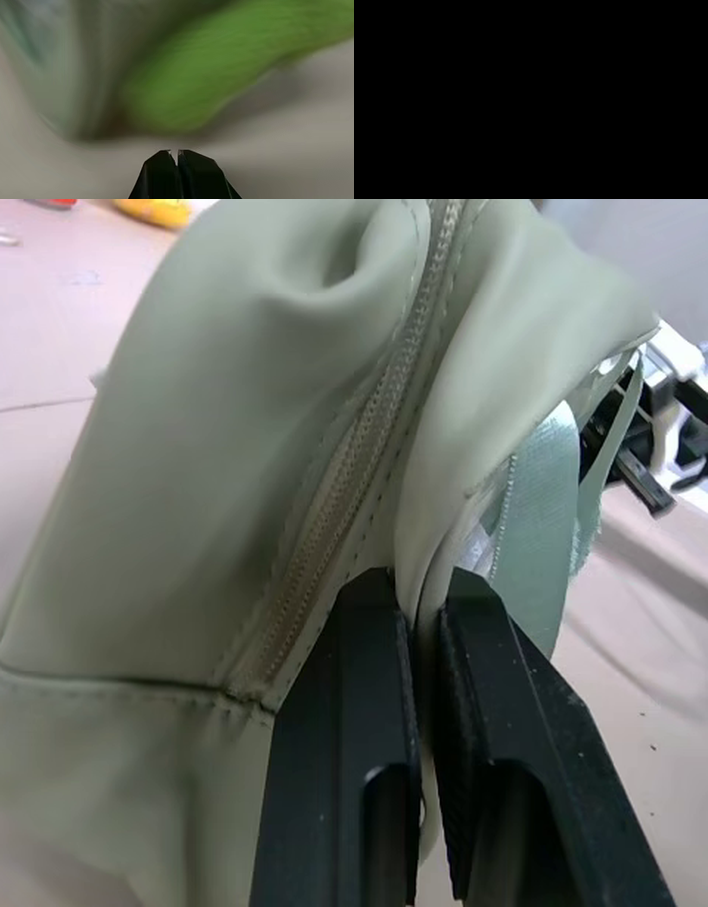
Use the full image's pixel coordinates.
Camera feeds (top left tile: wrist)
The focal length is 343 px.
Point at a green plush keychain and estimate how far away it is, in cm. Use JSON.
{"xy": [250, 48], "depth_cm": 8.9}
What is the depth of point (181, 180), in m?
0.077
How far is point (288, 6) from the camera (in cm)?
8.6
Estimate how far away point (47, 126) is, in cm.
11.8
